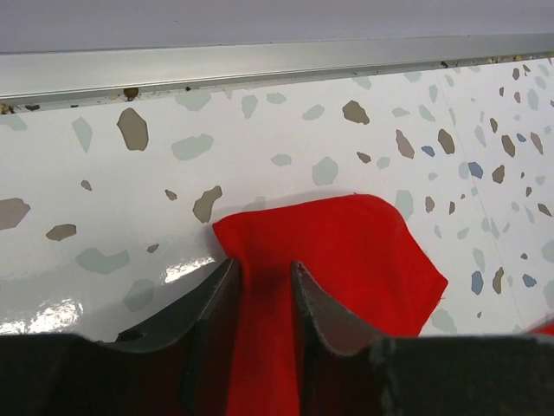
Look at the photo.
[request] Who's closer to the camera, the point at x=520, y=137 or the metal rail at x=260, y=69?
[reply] Measured from the camera, the closer of the point at x=520, y=137 and the metal rail at x=260, y=69 is the metal rail at x=260, y=69.
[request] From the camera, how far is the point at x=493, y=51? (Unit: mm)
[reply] The point at x=493, y=51 is at a depth of 285 millimetres.
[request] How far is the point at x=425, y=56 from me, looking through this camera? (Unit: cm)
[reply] The point at x=425, y=56 lies at roughly 25.2 centimetres from the camera.
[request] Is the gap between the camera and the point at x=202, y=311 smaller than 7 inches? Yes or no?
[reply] yes
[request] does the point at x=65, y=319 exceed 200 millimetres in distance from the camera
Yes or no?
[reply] no
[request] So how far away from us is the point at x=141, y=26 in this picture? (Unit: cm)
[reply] Measured from the camera, the point at x=141, y=26 is 16.5 centimetres away.
